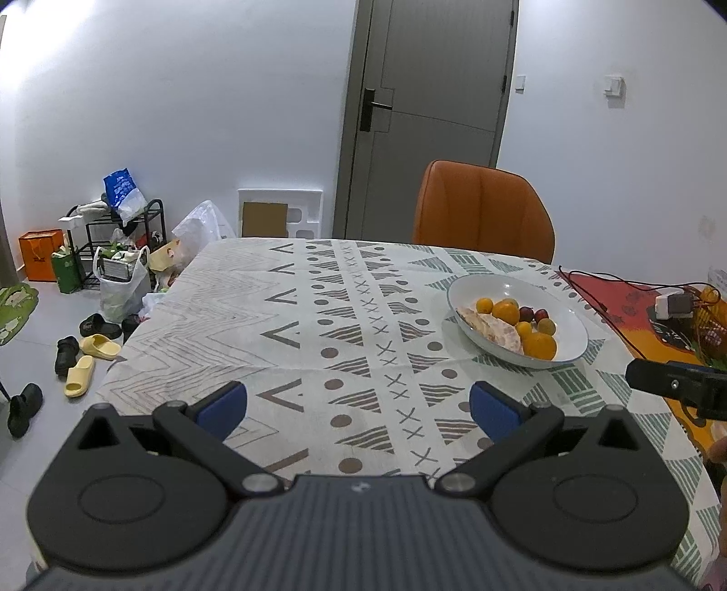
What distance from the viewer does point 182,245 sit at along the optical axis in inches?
61.29

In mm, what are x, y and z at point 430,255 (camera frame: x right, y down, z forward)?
(134, -91, 628)

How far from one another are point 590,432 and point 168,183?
2.024 m

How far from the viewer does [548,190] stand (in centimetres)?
130.4

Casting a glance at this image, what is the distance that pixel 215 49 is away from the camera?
124.8 centimetres

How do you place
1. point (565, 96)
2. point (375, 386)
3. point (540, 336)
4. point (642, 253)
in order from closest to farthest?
point (375, 386), point (540, 336), point (642, 253), point (565, 96)

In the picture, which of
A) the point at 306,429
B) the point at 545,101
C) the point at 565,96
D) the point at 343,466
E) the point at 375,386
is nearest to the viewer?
the point at 343,466

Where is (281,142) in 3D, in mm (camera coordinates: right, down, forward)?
(-404, -836, 1581)

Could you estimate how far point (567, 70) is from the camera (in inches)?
39.55

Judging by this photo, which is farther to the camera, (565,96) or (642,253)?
(565,96)

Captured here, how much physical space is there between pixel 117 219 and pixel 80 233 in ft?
1.211

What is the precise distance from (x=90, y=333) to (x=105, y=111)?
1.254m

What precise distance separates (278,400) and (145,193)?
1882 mm

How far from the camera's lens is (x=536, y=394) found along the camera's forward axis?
0.331 m

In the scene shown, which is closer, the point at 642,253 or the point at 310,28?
the point at 642,253

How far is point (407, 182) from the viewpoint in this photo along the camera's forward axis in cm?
176.0

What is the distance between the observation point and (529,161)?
4.690ft

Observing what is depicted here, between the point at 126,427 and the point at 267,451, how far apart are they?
0.639 feet

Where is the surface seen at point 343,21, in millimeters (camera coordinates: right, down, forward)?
(-82, -1427, 1262)

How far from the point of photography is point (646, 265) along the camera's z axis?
793 millimetres

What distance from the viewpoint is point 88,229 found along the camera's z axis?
155.9 cm

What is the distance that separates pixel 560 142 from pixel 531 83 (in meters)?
0.433

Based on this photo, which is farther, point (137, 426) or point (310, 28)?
point (310, 28)
